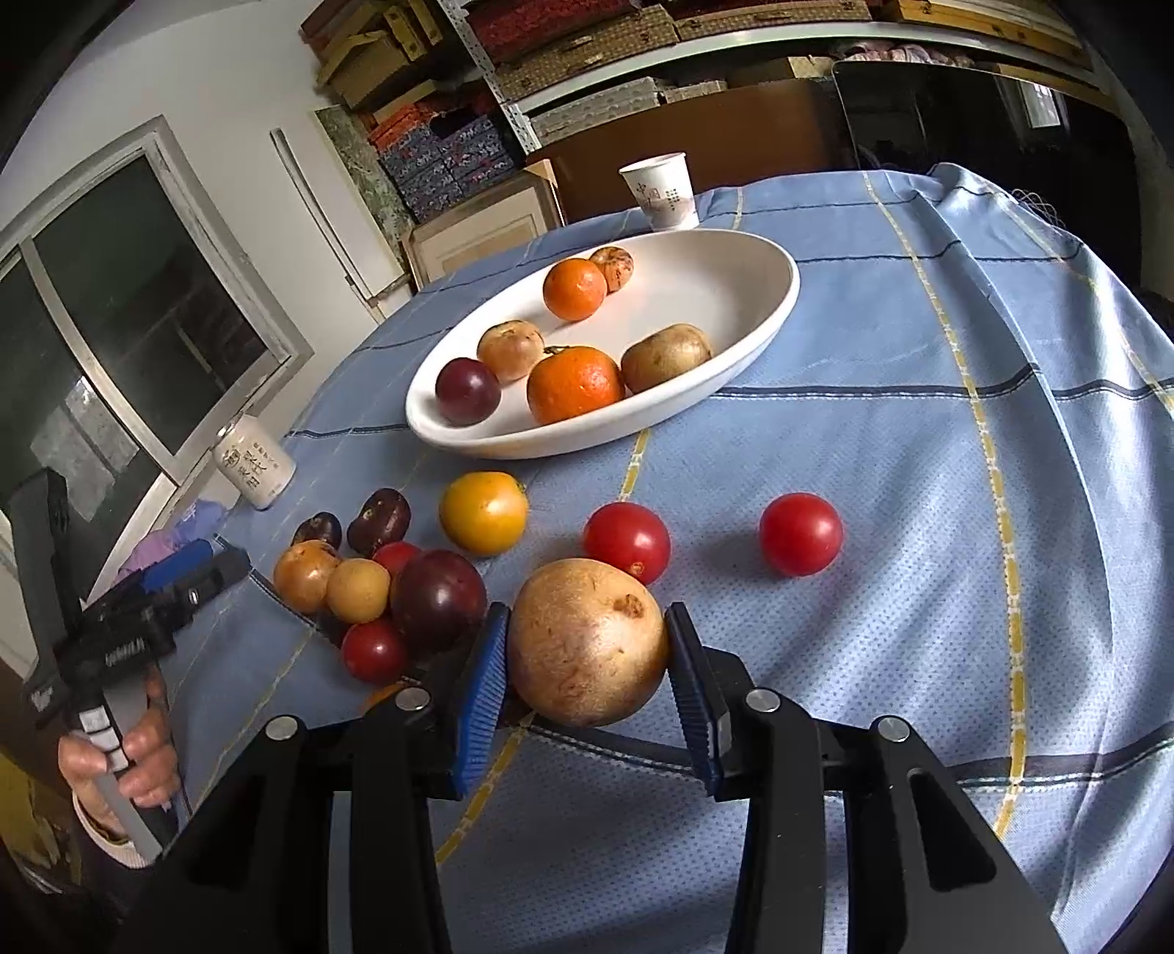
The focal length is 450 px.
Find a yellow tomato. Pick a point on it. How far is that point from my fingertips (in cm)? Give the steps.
Where the fingertips would meet: at (593, 625), depth: about 12.9 cm
Yellow tomato: at (483, 505), depth: about 18.1 cm
Ahead = object depth - fingertip depth = 18.1 - 12.9 = 5.2 cm
Right of the fingertips: about -4.5 cm
Down from the fingertips: about -3.5 cm
Straight-line distance = sqrt(ahead^2 + right^2 + down^2) = sqrt(5.2^2 + (-4.5)^2 + (-3.5)^2) = 7.7 cm
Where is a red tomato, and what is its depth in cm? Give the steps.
Location: (625, 534)
Edge pixels: (589, 519), (669, 558)
Size in pixels = sqrt((669 - 589)^2 + (558 - 519)^2) = 89 px
Real size: about 3.0 cm
Distance = focal length * real size / size in pixels = 450 * 3.0 / 89 = 15.2 cm
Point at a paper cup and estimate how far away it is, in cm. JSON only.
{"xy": [658, 180], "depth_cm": 37.2}
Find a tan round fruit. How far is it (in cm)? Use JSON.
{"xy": [585, 643], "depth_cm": 10.1}
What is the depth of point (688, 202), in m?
0.394
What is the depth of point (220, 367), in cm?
103.5
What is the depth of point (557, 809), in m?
0.116
